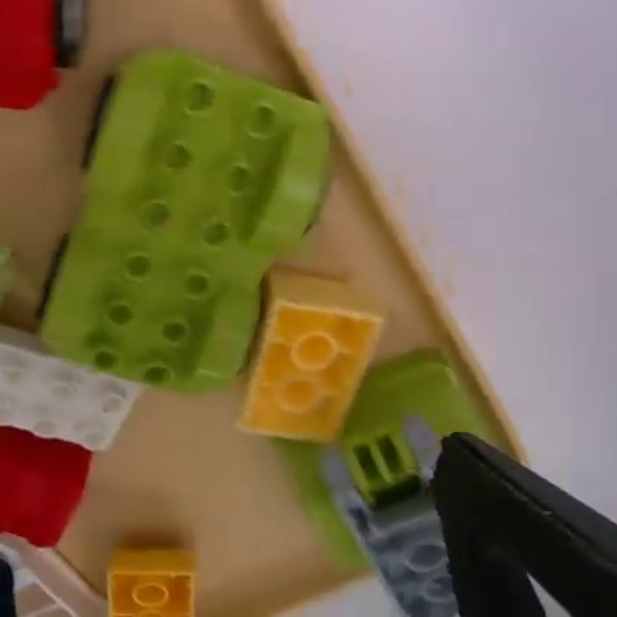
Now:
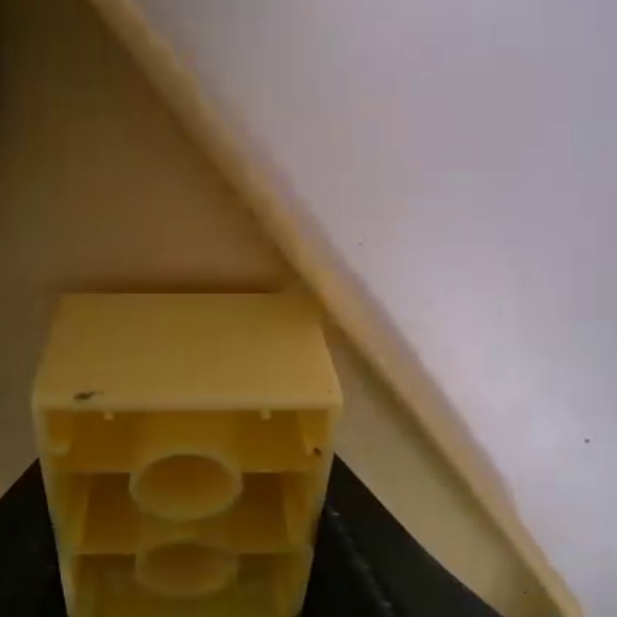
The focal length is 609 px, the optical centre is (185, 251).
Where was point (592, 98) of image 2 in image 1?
[524, 206]
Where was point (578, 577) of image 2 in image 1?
[531, 455]
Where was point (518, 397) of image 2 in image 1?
[497, 340]
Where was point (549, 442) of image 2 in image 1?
[513, 367]
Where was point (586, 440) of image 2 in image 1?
[531, 366]
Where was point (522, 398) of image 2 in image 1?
[499, 341]
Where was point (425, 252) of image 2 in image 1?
[456, 266]
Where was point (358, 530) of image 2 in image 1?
on the gripper
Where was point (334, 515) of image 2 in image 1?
on the gripper
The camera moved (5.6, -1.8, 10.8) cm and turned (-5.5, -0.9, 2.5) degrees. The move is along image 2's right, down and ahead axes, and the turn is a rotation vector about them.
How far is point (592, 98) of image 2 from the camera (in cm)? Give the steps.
In image 1: (524, 206)
Lens distortion: small
With the camera's turn undone = (524, 206) rotated by (5.5, 0.9, -2.5) degrees = (538, 131)
Parallax in x = 538 - 592 = -54 px
Pixels from centre = 538 - 185 = 353 px
Depth = (focal length * move right - pixels from centre * move ahead) / parallax = (609 * 5.6 - 353 * 10.8) / (-54) = (3410.4 - 3812.4) / (-54) = -402 / (-54) = 7.4 cm
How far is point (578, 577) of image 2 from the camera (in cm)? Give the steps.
In image 1: (531, 455)
Lens distortion: small
With the camera's turn undone = (531, 455) rotated by (5.5, 0.9, -2.5) degrees = (542, 378)
Parallax in y = 378 - 577 = -199 px
Pixels from centre = 378 - 251 = 127 px
Depth = (focal length * move down - pixels from centre * move ahead) / parallax = (609 * (-1.8) - 127 * 10.8) / (-199) = (-1096.2 - 1371.6) / (-199) = -2467.8 / (-199) = 12.4 cm
